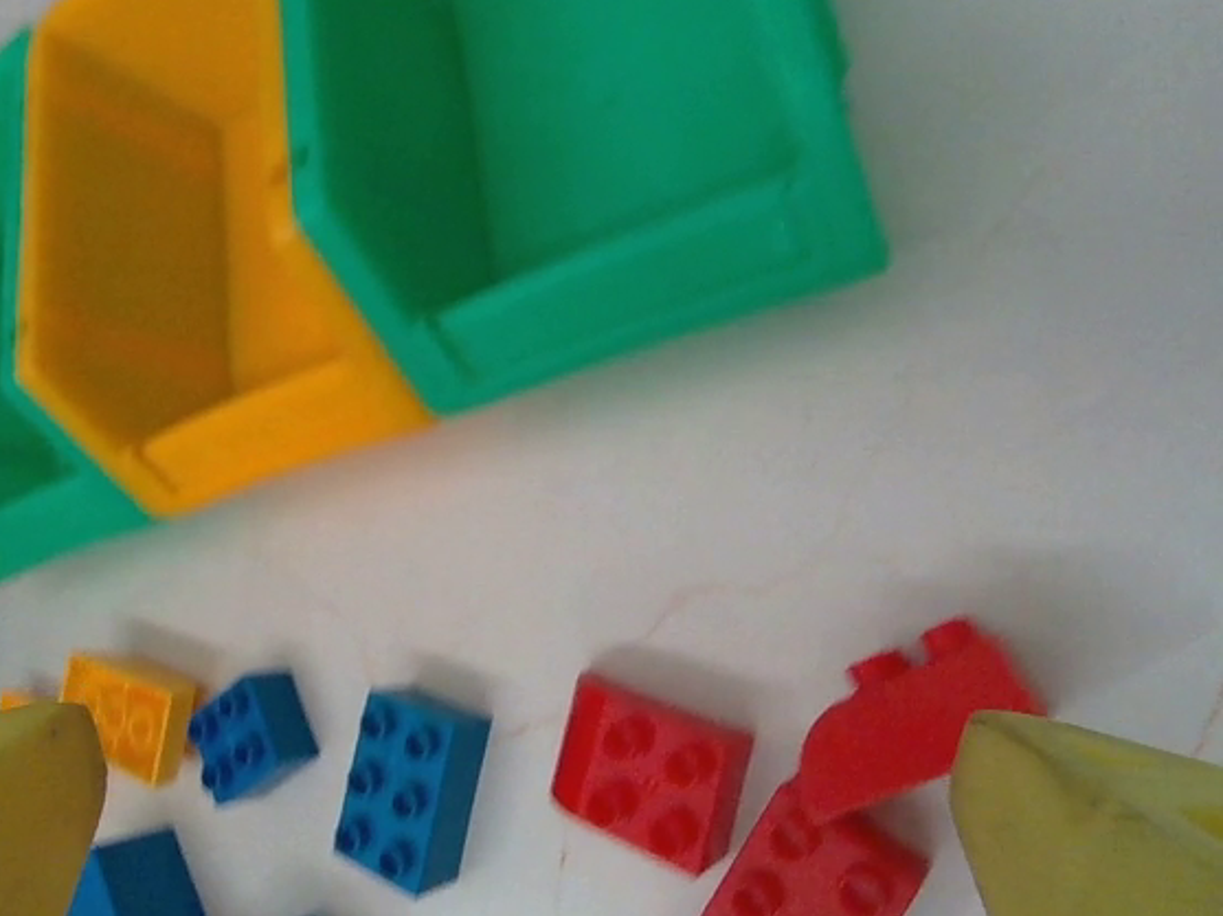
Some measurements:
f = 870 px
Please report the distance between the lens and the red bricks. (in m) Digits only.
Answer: 0.202
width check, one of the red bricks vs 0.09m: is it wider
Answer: no
